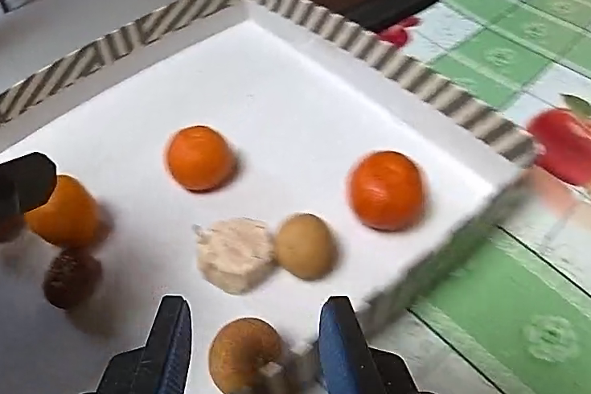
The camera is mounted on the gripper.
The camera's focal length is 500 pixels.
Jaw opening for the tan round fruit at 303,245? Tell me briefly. I'd put it at 2.5 cm.
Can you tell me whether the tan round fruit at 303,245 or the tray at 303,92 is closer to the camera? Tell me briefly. the tan round fruit
